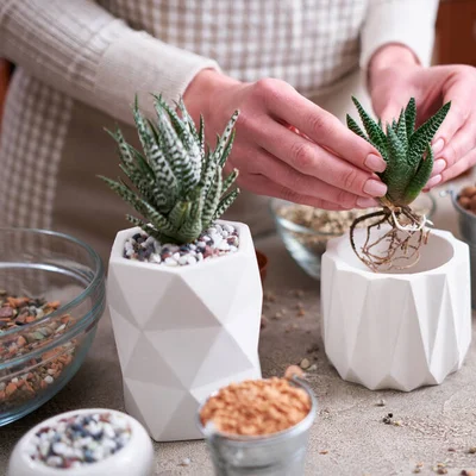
I need the width of the exposed plant root. (in m)
Answer: 0.058
Camera-to-exposed plant root range in m?
Answer: 0.836
Give me the range from the camera to the glass bowl at (321,227). (in m)
Answer: 0.933
I need the length of the glass bowl at (321,227). (in m)
Answer: 0.125
